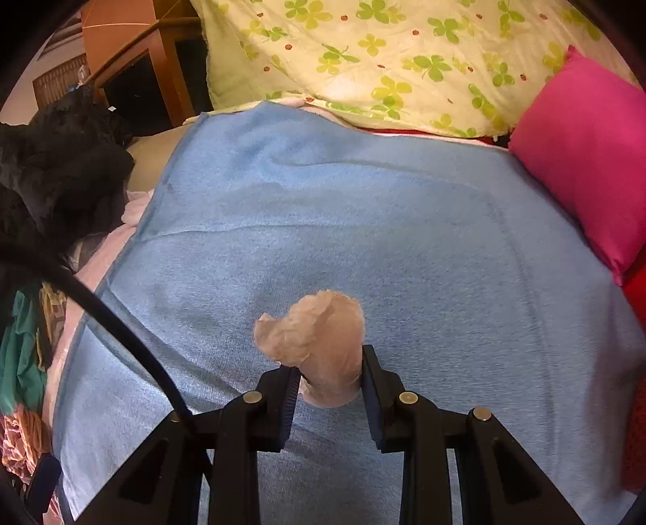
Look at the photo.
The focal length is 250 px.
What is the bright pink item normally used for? It is a cushion, normally used to rest or lean on comfortably.
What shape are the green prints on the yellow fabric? They are shaped like clovers or flowers with rounded petals.
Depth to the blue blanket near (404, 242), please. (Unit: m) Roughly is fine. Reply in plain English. The distance between the lens and the blue blanket near (404, 242) is 0.23 m.
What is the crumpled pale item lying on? The blue blanket
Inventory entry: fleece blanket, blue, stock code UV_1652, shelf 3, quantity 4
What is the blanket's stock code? UV_1652
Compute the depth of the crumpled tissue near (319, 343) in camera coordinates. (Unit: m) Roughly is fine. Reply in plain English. The distance between the camera and the crumpled tissue near (319, 343) comes out to 0.10 m.
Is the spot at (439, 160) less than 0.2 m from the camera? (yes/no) no
